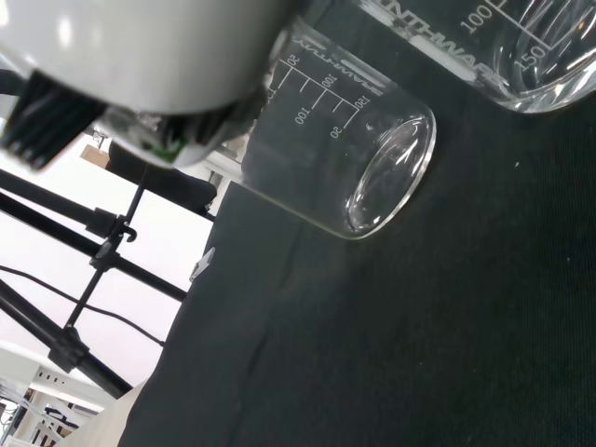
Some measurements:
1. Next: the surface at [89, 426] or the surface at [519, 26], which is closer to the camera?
surface at [519, 26]
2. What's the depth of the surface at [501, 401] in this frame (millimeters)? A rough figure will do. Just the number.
120
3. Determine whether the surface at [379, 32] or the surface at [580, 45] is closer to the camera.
surface at [580, 45]
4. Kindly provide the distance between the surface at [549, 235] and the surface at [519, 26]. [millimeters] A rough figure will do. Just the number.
49
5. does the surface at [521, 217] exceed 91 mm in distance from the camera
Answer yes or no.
Yes.
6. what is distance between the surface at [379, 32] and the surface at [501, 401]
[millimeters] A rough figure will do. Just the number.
272
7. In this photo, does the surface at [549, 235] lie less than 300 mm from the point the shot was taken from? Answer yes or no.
Yes.
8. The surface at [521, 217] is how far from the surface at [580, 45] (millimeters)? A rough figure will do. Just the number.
42
